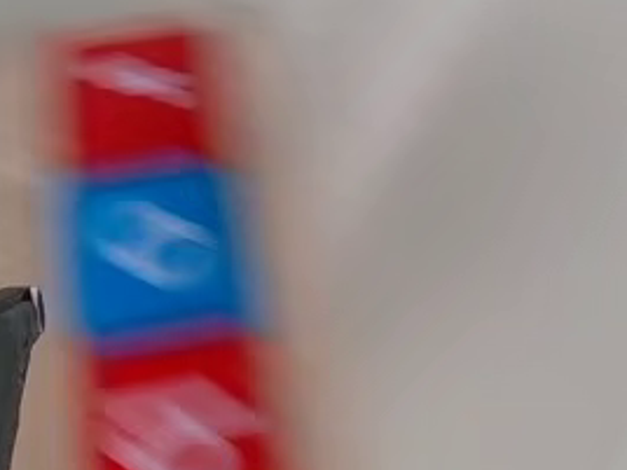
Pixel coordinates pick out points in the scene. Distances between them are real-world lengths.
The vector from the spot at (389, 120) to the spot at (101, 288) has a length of 68 millimetres.
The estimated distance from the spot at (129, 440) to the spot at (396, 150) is 76 millimetres.
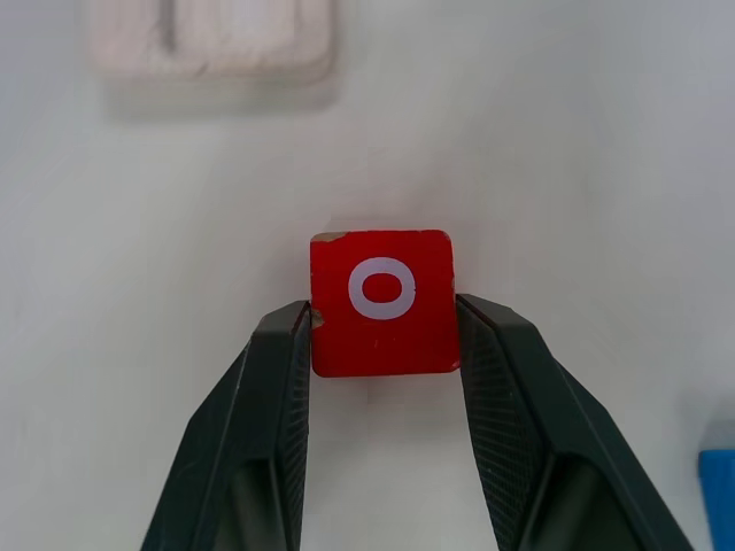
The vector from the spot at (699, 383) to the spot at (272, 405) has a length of 115 millimetres.
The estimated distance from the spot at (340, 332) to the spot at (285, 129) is 61 millimetres.
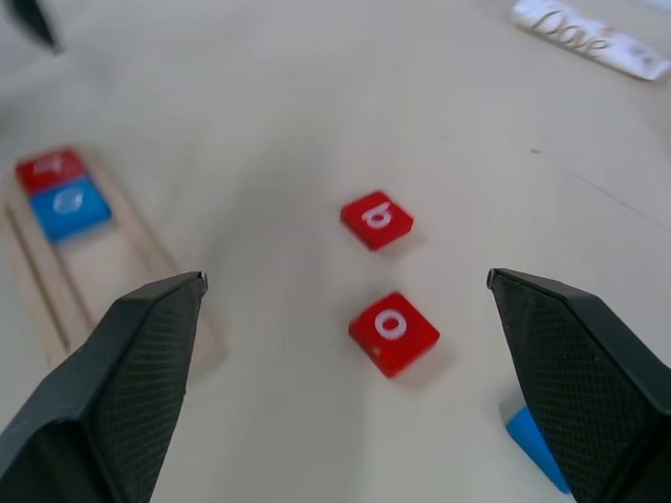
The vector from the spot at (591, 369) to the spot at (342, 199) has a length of 193 millimetres.
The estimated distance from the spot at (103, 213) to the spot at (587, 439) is 223 millimetres.
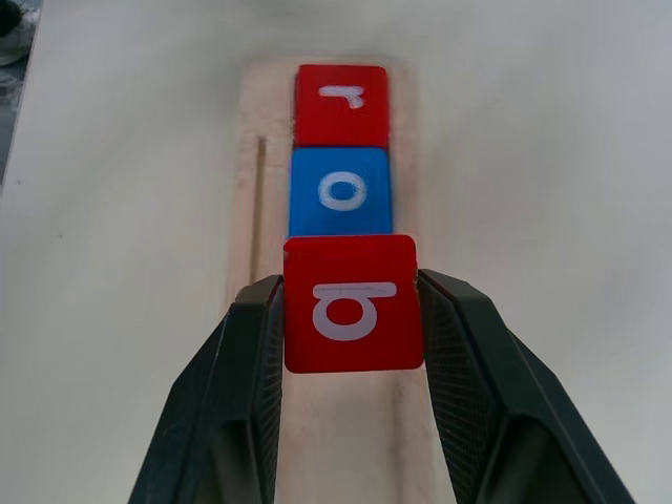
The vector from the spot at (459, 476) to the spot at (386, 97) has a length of 114 millimetres.
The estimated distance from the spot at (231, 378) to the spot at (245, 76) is 125 millimetres.
